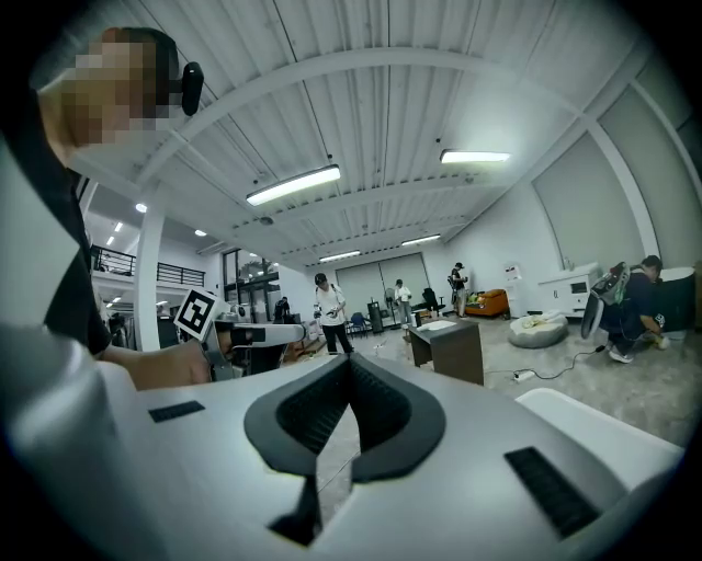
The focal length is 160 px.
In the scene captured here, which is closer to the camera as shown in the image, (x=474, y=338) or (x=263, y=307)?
(x=474, y=338)

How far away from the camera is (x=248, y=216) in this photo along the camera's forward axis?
2.51 metres

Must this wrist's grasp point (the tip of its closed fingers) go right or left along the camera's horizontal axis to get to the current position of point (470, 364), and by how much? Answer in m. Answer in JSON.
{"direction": "right", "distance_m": 0.999}

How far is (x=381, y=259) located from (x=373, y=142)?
372.6cm

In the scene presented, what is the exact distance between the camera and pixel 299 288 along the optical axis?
209.24 inches

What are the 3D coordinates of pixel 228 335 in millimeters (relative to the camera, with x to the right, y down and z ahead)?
(-174, 85, 193)

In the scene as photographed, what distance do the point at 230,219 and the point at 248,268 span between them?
3.48 meters

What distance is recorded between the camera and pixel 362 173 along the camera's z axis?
2.16 metres

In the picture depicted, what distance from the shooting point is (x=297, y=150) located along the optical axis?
156.7cm

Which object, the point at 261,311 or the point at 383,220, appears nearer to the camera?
the point at 383,220

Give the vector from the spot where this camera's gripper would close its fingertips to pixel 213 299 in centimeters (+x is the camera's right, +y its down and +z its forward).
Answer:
(-18.9, -1.9, 8.5)

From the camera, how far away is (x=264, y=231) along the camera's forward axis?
304.3 centimetres

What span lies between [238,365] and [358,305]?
16.556 feet

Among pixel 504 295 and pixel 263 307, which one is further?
pixel 263 307

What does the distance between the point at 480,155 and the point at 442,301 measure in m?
4.34

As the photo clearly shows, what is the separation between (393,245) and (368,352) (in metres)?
3.17

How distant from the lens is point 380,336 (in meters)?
4.49

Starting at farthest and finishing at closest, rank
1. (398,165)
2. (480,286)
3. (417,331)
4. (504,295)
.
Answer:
1. (480,286)
2. (504,295)
3. (398,165)
4. (417,331)

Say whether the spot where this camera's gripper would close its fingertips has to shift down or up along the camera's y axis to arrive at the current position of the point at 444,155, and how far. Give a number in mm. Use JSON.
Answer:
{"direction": "up", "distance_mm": 1424}

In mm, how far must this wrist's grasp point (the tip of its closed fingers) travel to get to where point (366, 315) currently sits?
5218

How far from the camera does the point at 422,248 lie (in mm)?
5054

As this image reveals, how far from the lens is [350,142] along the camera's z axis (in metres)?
1.61

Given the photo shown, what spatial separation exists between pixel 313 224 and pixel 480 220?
4141 mm

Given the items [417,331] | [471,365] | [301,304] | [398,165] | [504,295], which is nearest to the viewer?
[471,365]

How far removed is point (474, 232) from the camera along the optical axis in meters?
3.93

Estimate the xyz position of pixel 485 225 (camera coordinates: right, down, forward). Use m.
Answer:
(3.310, -1.257, 3.461)

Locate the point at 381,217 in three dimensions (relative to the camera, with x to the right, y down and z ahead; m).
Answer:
(0.615, -1.289, 3.584)
